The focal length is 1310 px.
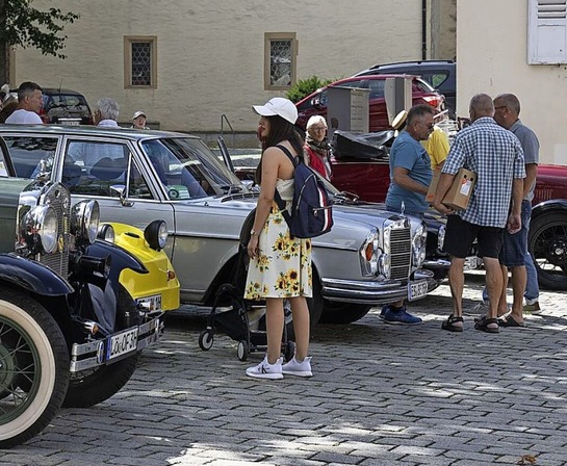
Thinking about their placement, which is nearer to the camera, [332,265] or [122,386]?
[122,386]

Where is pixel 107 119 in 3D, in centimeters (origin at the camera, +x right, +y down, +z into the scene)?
(-187, -121, 1403)

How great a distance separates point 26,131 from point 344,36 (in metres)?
29.5

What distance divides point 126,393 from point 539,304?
577 centimetres

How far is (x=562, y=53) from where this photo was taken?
18.3m

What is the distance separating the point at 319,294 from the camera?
9871mm

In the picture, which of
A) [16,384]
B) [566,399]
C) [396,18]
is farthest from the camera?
[396,18]

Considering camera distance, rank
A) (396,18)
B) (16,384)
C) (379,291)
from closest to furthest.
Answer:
1. (16,384)
2. (379,291)
3. (396,18)

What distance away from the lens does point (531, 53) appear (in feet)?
60.3

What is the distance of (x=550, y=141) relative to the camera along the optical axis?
18.7 metres

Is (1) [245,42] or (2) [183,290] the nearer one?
(2) [183,290]

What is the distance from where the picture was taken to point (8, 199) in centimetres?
692

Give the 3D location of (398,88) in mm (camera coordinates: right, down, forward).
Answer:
(1648, -2056, 18738)

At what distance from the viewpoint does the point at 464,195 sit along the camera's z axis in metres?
10.3

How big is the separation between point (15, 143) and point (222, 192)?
1664 mm

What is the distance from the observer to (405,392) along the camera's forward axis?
8.13 m

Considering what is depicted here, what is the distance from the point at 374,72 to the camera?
25.9m

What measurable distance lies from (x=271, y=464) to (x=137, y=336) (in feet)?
3.99

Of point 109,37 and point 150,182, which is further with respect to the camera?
point 109,37

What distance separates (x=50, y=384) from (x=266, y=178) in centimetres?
241

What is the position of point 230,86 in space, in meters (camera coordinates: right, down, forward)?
(-1.63, -4.49, 40.35)

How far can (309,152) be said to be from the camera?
1217cm

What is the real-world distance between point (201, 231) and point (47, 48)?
2687cm
